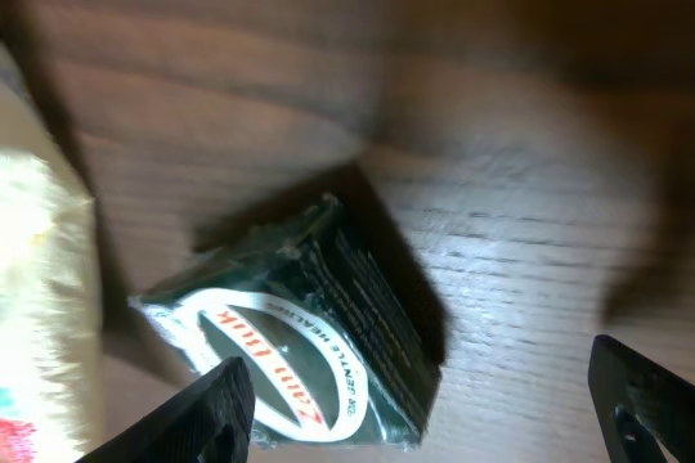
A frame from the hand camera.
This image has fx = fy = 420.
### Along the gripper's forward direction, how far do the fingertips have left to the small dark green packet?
7 millimeters

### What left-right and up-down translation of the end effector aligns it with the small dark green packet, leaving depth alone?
27 millimeters left / 17 millimeters up

